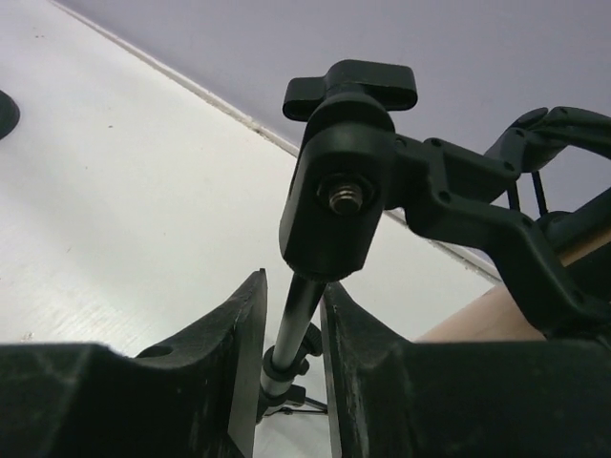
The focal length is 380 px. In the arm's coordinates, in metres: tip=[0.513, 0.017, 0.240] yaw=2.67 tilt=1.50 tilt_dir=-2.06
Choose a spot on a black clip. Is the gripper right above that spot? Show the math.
Black clip: pixel (496, 229)
Going straight down, the gripper lands at: (261, 400)
Gap right in the picture ~ 0.067 m
Gap up in the picture ~ 0.005 m
Picture right, in the arm's axes = (cos(yaw), sin(yaw)) = (cos(2.67), sin(2.67)) = (-0.891, 0.454)
Picture up, in the arm's axes = (-sin(yaw), cos(yaw)) = (-0.454, -0.891)
Move = gap right * picture right + gap up * picture up = 0.067 * (-0.891, 0.454) + 0.005 * (-0.454, -0.891) = (-0.062, 0.026) m
Target = tip + move = (0.513, 0.017) + (-0.062, 0.026) = (0.451, 0.043) m
Distance to move = sqrt((-0.062)**2 + 0.026**2) = 0.067 m
Lined up (within 0.02 m)? 0.067 >= 0.02, so no
